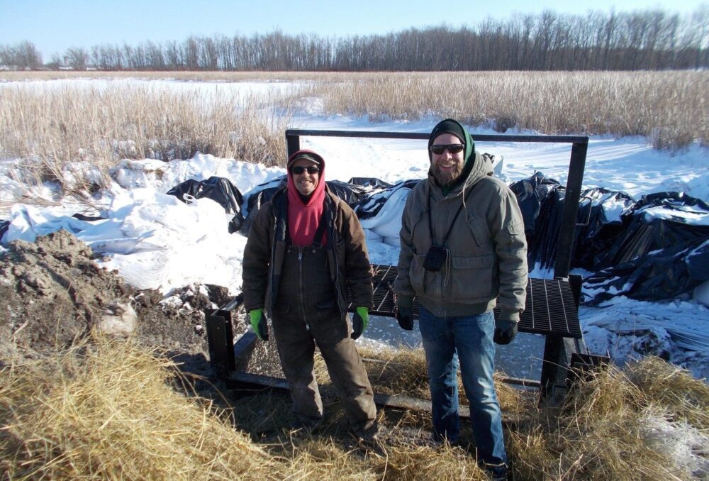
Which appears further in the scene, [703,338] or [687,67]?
[687,67]

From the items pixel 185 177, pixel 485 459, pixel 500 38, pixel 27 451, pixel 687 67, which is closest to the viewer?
pixel 27 451

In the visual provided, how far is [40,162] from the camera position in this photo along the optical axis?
7.78m

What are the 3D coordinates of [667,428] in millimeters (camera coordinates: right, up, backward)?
(1397, -840, -2012)

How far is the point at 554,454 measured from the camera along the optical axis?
85.0 inches

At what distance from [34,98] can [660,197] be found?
41.5ft

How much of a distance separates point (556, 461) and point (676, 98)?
12096mm

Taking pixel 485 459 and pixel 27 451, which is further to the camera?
pixel 485 459

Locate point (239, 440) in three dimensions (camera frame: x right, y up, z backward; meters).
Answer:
(-0.49, -0.85, -1.92)

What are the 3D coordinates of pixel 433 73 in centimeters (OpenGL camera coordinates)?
(493, 1040, -2808)

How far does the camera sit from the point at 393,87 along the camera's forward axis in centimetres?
1584

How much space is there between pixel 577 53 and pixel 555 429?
47.8 meters

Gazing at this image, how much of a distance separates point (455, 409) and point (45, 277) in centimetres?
316

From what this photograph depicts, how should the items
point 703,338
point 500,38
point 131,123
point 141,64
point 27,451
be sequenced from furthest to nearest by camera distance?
point 141,64, point 500,38, point 131,123, point 703,338, point 27,451

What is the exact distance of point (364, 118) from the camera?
15070 millimetres

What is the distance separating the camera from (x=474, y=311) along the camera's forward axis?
2.00 meters

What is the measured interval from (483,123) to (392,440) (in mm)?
11672

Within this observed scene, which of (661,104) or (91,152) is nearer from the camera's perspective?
(91,152)

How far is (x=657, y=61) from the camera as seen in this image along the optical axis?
35.4 meters

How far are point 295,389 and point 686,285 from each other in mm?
3563

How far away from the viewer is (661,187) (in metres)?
6.60

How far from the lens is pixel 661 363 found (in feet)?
8.18

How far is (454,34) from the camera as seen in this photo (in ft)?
167
